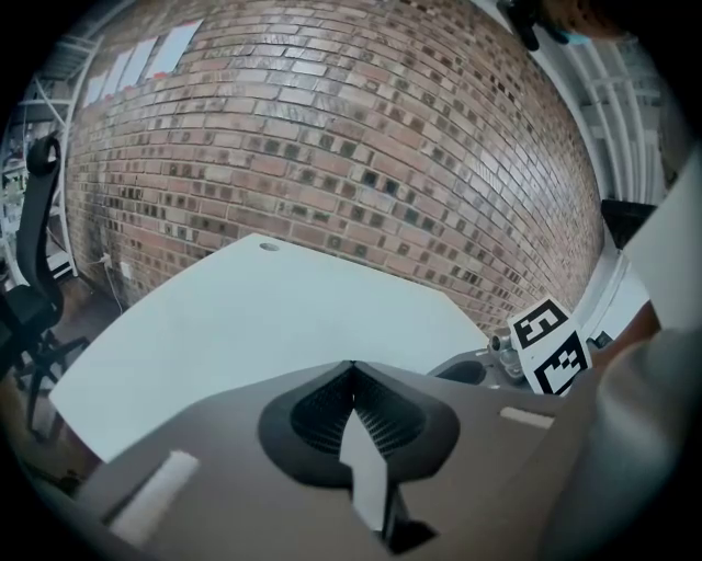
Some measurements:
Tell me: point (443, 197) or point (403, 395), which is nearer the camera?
Point (403, 395)
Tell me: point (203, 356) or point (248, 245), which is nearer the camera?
Point (203, 356)
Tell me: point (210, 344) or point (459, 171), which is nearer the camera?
Point (210, 344)
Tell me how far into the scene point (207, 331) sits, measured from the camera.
15.9 cm
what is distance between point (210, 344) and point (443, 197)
72.0 cm
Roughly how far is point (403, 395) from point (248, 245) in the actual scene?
47.0 cm
